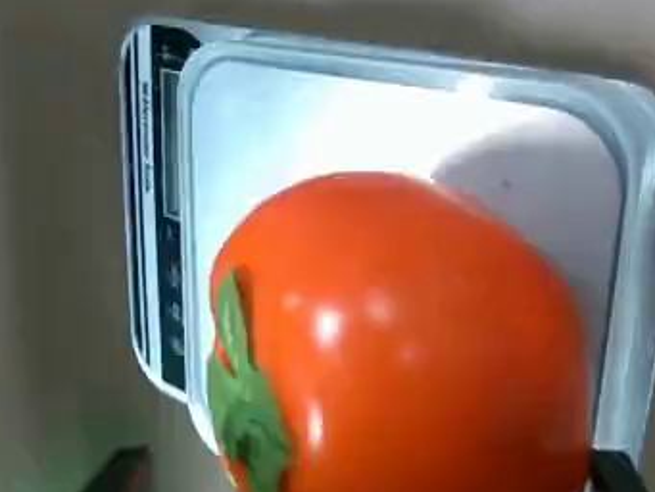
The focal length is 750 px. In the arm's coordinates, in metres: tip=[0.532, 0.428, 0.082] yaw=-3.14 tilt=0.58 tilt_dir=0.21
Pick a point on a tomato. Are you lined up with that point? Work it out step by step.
Tomato: at (400, 396)
Spot straight below the gripper: (376, 457)
Gap right in the image ≈ 0.019 m
Gap up in the image ≈ 0.027 m
Image right, in the arm's axes = (cos(yaw), sin(yaw)) = (cos(-3.14), sin(-3.14)) = (-1.000, -0.002)
Image up, in the arm's axes = (-sin(yaw), cos(yaw)) = (0.002, -1.000)
Move = gap right · image right + gap up · image up = 0.019 · (-1.000, -0.002) + 0.027 · (0.002, -1.000) = (-0.019, -0.027) m
New position = tip + move = (0.532, 0.428) + (-0.019, -0.027) = (0.513, 0.401) m
Distance to move = √((-0.019)² + (-0.027)²) = 0.033 m
Lined up (within 0.02 m)? 0.033 ≥ 0.02, so no
